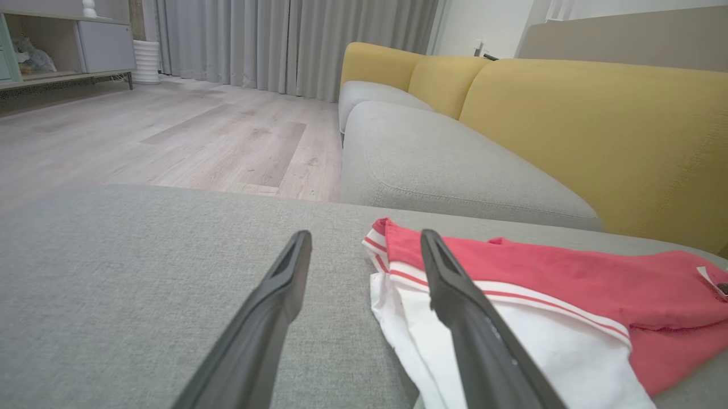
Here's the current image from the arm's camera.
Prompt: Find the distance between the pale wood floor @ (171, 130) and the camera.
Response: The pale wood floor @ (171, 130) lies at roughly 152.2 cm from the camera.

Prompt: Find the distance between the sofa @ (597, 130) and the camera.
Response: The sofa @ (597, 130) lies at roughly 70.6 cm from the camera.

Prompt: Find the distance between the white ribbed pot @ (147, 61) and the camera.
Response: The white ribbed pot @ (147, 61) lies at roughly 235.8 cm from the camera.

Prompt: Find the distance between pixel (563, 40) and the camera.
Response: Pixel (563, 40) lies at roughly 124.6 cm from the camera.

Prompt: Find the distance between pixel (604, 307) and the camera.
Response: Pixel (604, 307) lies at roughly 19.6 cm from the camera.

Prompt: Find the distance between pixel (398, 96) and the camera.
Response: Pixel (398, 96) lies at roughly 186.5 cm from the camera.

